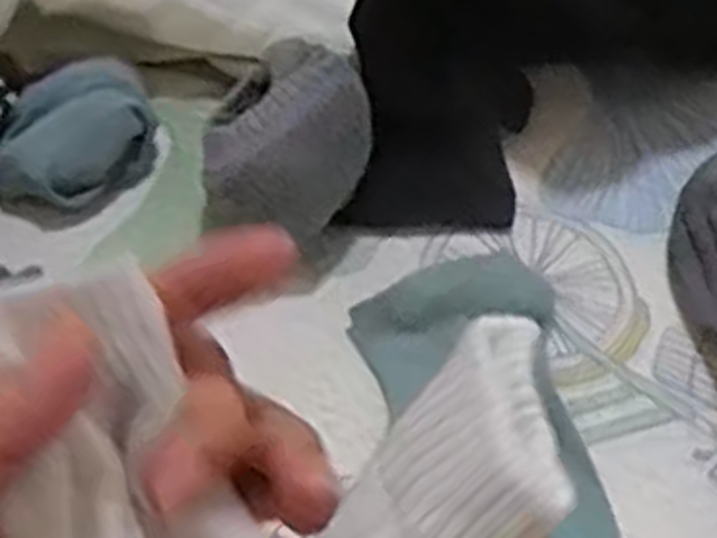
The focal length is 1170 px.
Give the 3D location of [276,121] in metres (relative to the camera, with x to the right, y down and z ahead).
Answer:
(-0.039, -0.071, 0.564)

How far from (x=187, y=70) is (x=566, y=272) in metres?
0.25

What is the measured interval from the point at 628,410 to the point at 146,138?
0.939ft

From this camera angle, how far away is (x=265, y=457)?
0.34 meters

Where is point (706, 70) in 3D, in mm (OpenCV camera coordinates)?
(189, -108, 624)

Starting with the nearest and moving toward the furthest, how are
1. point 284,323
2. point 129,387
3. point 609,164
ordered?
point 129,387 < point 284,323 < point 609,164

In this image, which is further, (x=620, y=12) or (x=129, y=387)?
(x=620, y=12)

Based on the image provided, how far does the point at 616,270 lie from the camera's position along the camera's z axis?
56.8 centimetres

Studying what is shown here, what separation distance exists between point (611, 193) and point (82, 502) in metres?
0.36

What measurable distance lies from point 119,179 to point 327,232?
0.13 meters

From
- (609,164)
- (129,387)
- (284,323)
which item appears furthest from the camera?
(609,164)

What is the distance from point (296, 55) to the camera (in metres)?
0.58

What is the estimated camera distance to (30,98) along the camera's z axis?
0.64 m

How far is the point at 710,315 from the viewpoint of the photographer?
21.66 inches

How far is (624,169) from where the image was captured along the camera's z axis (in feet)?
2.00

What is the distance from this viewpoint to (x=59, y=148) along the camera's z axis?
61.5cm

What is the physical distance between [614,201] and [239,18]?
0.23 metres

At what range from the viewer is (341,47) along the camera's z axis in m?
0.60

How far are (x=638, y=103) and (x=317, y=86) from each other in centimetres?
17.9

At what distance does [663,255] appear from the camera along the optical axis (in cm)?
57.3

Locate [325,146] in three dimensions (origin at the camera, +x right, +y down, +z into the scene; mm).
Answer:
(-16, -60, 576)

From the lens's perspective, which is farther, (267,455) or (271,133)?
(271,133)
